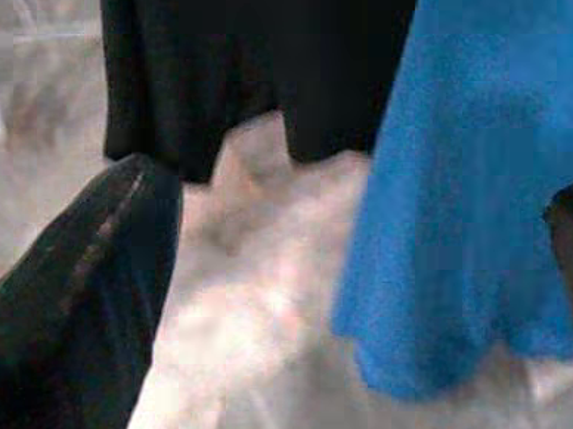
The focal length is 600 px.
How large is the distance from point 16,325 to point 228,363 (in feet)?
2.835

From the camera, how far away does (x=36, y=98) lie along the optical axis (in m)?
1.254

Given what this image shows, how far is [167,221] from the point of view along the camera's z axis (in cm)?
9.3

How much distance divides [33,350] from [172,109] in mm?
508

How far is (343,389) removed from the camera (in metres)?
0.880

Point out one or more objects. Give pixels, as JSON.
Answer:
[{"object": "blue garment", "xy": [557, 127]}]

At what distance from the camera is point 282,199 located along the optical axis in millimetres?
1093

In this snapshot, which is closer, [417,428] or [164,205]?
[164,205]

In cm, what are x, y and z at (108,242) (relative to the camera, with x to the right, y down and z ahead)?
(-2.1, 0.3, 7.4)

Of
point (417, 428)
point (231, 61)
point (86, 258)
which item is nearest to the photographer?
point (86, 258)

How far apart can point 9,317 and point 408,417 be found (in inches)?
33.95

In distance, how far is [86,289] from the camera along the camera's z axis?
6.8 cm

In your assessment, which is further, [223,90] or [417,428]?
[417,428]

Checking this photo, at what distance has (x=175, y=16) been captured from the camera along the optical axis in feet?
1.634

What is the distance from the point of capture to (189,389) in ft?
2.874

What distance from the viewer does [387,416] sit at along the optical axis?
0.857m

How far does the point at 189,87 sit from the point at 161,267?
0.477 meters

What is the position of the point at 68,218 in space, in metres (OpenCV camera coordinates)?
(-0.028, 0.001, 0.079)
